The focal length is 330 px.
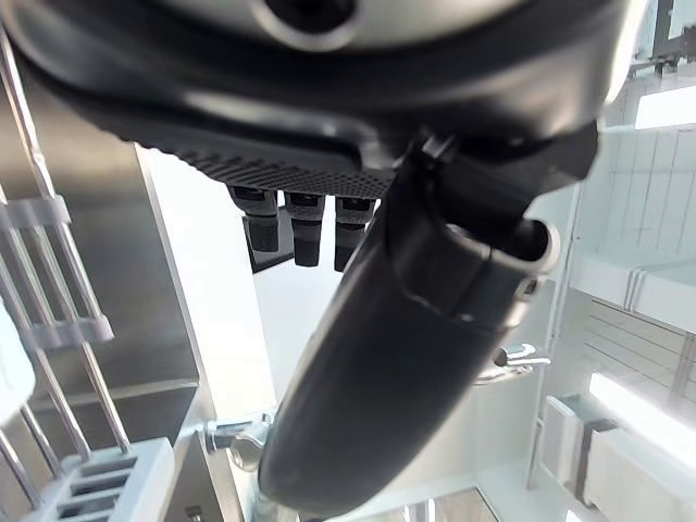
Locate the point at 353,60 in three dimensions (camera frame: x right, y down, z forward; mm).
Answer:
(-1, -28, 43)

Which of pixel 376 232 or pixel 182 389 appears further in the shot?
pixel 182 389

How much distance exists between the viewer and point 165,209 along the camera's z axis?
41.2 cm

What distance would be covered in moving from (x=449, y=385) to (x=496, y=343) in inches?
0.51

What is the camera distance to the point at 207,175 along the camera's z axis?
0.273 feet

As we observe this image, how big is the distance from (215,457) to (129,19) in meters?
0.515

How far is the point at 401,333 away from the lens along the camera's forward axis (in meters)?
0.063

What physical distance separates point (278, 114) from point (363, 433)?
6.6cm

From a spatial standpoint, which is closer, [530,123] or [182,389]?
[530,123]

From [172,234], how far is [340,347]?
423 millimetres

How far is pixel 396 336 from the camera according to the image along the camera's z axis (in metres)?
0.063

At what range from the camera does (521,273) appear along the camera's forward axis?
0.056 meters

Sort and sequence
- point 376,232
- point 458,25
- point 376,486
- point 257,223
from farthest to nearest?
1. point 257,223
2. point 376,486
3. point 376,232
4. point 458,25

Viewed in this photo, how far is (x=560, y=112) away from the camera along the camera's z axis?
4.7 centimetres

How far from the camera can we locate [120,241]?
38.1cm

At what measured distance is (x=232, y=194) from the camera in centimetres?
12.2

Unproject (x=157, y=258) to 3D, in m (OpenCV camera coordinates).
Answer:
(-0.251, -0.019, 0.403)

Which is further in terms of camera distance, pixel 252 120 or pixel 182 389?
pixel 182 389

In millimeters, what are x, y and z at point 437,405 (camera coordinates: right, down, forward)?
(16, 28, 70)

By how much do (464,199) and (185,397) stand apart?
1.518ft

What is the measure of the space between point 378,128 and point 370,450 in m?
0.069

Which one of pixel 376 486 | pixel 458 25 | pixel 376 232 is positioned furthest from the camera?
pixel 376 486

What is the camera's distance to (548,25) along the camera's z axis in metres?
0.039
